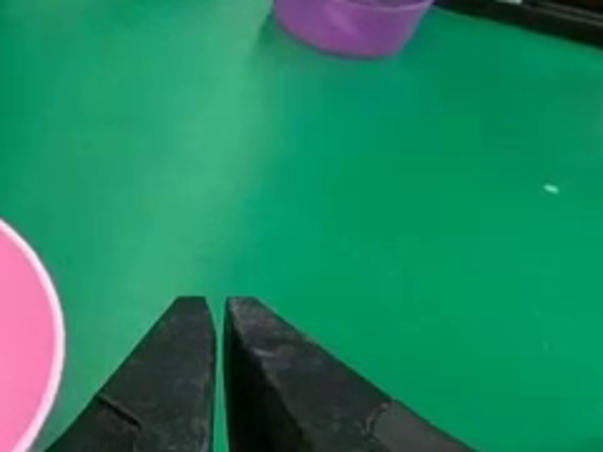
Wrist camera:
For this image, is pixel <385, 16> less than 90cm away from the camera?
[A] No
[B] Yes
B
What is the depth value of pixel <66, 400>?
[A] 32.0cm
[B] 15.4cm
A
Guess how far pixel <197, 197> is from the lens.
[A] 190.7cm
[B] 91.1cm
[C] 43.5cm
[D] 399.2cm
C
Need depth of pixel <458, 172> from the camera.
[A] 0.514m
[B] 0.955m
A
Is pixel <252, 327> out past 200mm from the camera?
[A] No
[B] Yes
A
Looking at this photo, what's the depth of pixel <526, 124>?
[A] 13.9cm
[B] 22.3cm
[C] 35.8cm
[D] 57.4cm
D
